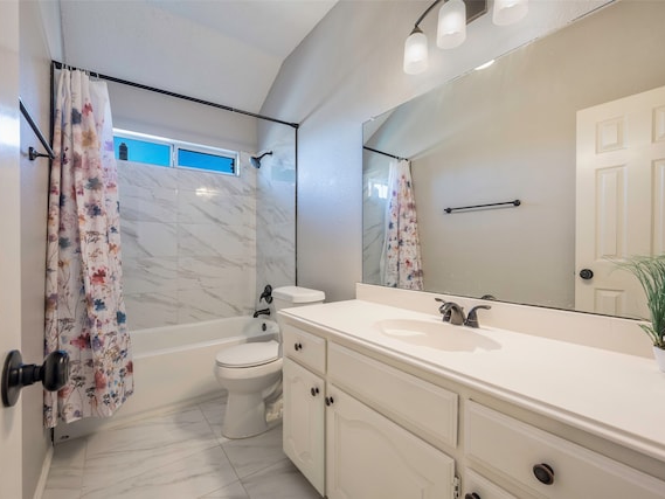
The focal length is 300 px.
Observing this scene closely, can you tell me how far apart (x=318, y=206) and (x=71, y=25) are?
2.03m

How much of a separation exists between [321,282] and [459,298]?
1.01m

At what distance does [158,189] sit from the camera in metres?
2.57

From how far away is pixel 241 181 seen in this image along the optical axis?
300 centimetres

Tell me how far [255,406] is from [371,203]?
1415mm

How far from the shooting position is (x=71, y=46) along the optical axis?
2029 millimetres

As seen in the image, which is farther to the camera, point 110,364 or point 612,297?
point 110,364

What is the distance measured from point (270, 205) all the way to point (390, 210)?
1.47 meters

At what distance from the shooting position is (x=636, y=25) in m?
0.93

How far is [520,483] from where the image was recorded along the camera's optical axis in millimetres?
662

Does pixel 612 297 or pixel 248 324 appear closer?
pixel 612 297

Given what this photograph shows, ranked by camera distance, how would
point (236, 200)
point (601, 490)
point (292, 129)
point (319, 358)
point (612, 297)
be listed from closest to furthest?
1. point (601, 490)
2. point (612, 297)
3. point (319, 358)
4. point (292, 129)
5. point (236, 200)

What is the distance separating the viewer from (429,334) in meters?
1.25

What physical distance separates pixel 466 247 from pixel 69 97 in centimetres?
218

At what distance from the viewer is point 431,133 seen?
1.49 metres

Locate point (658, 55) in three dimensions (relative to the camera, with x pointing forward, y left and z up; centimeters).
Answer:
(89, -93, 55)

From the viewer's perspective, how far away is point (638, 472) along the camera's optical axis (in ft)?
1.74

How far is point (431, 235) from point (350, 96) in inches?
41.0

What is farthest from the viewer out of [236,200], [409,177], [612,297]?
[236,200]

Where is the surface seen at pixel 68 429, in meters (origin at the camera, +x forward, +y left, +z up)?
(1.72, 1.55, -1.06)

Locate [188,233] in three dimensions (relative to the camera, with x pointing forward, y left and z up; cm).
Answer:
(271, 131, 15)

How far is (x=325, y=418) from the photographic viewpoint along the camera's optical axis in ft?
4.00

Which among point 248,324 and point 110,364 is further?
point 248,324
